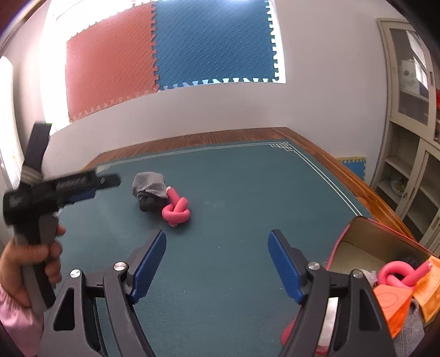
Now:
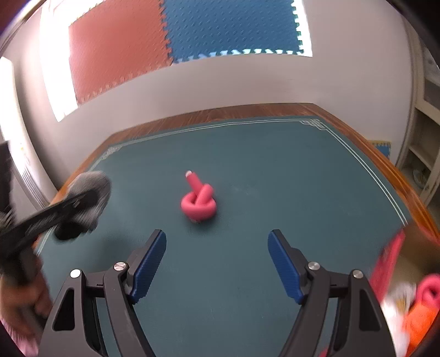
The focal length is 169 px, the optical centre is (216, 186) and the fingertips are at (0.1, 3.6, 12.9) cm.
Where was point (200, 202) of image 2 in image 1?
[177, 210]
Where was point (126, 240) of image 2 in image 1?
[113, 244]
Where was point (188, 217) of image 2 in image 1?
[168, 222]
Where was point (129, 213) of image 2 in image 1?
[117, 222]
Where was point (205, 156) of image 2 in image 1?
[183, 175]
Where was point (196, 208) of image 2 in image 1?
[174, 214]
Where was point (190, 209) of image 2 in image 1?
[169, 215]
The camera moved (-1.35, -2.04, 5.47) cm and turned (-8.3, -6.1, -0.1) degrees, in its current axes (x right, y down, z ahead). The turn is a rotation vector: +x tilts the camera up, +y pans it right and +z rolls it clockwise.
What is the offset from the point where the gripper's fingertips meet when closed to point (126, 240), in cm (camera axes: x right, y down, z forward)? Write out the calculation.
Same point in image 1: (113, 244)
Lens distortion: too large to triangulate
Estimated depth ~ 20.9 cm
Right of the camera ~ -13.0 cm
Down from the camera ~ 7.8 cm
Offset = (right, down, depth) - fingertips = (-13.0, 7.8, 20.9) - (0.1, 3.6, 12.9) = (-13.1, 4.2, 8.0) cm
If I closed now, would that point be between the fingertips? no
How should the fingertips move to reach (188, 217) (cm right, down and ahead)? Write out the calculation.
Same point in image 1: (168, 222)
Lens distortion: too large to triangulate
Estimated depth ~ 21.4 cm
Right of the camera = (x - centre x) * depth / focal length = (188 - 216) * 21.4 / 169 = -3.5 cm
Down from the camera = (y - centre y) * depth / focal length = (217 - 186) * 21.4 / 169 = 3.9 cm
Offset = (right, down, depth) - fingertips = (-3.5, 3.9, 21.4) - (0.1, 3.6, 12.9) = (-3.6, 0.3, 8.5) cm
If I closed now, would that point be between the fingertips? no
